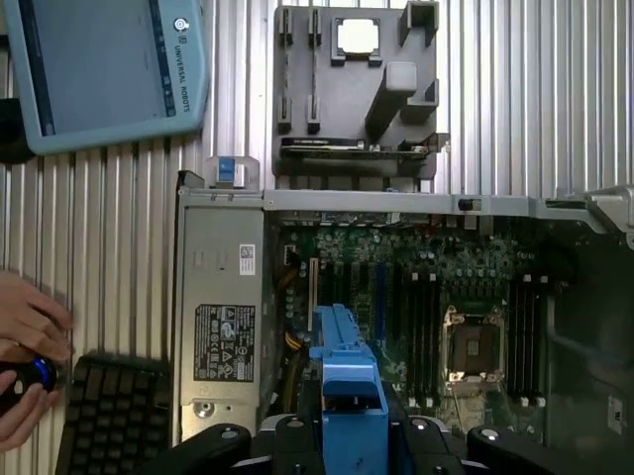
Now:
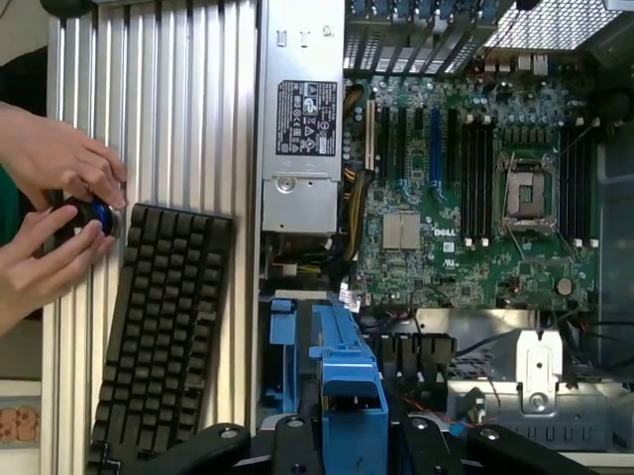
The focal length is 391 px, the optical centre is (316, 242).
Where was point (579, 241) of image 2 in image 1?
[525, 401]
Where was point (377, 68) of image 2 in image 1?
[323, 222]
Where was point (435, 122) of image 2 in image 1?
[380, 277]
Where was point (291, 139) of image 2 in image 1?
[209, 364]
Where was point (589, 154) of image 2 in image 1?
[539, 306]
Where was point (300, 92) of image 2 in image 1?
[218, 316]
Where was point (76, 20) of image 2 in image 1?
[22, 165]
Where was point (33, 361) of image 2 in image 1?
out of view
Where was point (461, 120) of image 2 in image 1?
[407, 274]
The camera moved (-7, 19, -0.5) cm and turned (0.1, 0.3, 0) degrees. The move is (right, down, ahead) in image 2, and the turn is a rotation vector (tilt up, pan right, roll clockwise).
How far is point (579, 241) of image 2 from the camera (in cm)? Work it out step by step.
Same point in image 1: (525, 401)
Lens distortion: small
With the camera's turn undone = (525, 401) rotated by (-0.1, -0.3, 0) degrees = (523, 401)
Parallax in y = 401 − 241 = 160 px
Pixels from centre = 401 − 242 = 159 px
Depth = (focal length × move down − pixels from centre × move ahead) ÷ parallax = (391 × 19 − 159 × (-0.5)) ÷ 160 = (7429 − (-79.5)) ÷ 160 = 7508.5 ÷ 160 = 46.9 cm
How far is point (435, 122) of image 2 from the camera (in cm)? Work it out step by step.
Same point in image 1: (380, 277)
Lens distortion: small
With the camera's turn undone = (380, 277) rotated by (-0.1, -0.3, 0) degrees = (378, 278)
Parallax in y = 278 − 122 = 156 px
Pixels from centre = 278 − 242 = 36 px
Depth = (focal length × move down − pixels from centre × move ahead) ÷ parallax = (391 × 19 − 36 × (-0.5)) ÷ 156 = (7429 − (-18)) ÷ 156 = 7447 ÷ 156 = 47.7 cm
